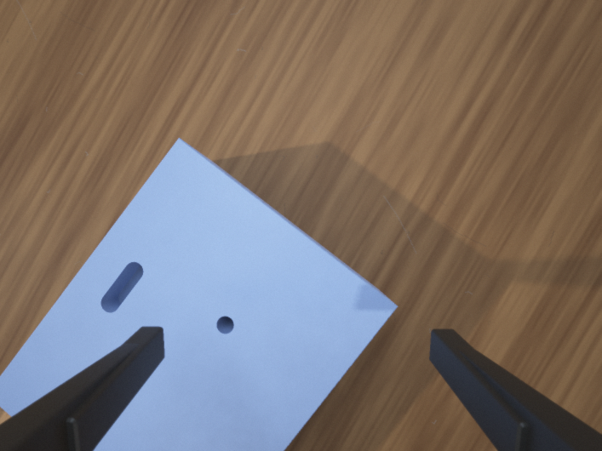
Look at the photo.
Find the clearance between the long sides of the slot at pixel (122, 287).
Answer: 10 mm
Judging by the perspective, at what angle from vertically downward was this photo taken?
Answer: 3 deg
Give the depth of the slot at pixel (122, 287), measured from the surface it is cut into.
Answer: 14 mm
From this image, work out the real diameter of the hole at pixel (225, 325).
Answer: 9 mm
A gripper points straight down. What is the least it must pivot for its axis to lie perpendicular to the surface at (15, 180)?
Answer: 0 deg
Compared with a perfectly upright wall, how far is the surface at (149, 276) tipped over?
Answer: 90 deg
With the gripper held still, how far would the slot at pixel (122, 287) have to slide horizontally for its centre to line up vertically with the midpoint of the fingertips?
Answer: 91 mm
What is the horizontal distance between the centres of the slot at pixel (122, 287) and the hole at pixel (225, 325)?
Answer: 56 mm
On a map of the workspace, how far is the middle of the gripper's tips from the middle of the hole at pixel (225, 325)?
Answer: 39 mm
